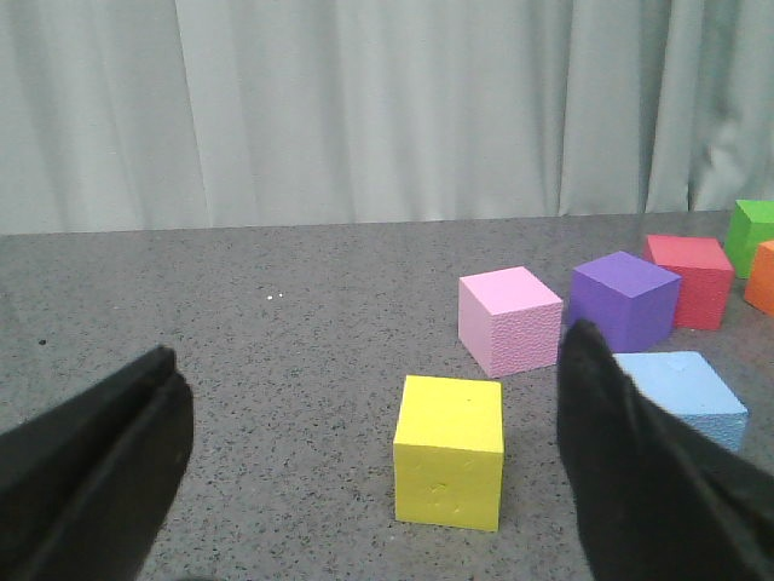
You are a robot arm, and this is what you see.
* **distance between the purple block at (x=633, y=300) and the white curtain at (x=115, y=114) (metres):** 0.60
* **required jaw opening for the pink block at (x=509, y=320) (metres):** 0.09
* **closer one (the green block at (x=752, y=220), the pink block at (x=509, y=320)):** pink block
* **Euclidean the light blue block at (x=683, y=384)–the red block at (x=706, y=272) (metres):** 0.17
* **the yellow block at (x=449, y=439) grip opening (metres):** 0.06
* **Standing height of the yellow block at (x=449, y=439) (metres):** 0.06
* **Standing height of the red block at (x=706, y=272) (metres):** 0.06
